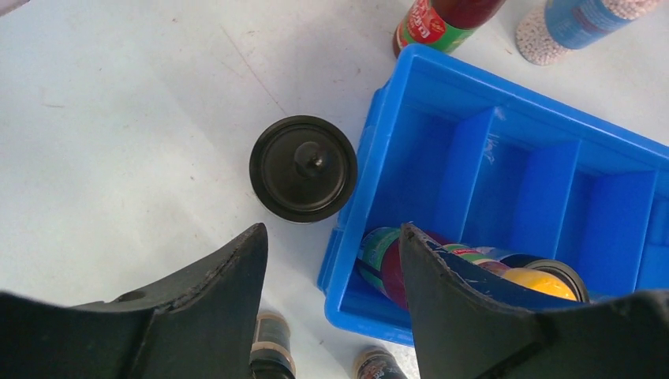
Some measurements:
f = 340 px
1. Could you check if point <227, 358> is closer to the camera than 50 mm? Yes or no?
No.
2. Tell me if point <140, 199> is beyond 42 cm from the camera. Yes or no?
No.
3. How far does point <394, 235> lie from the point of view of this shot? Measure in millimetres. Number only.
234
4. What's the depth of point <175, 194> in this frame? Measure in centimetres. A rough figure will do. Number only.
28
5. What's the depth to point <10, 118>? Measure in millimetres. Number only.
262
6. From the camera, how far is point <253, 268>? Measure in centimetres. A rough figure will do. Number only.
12
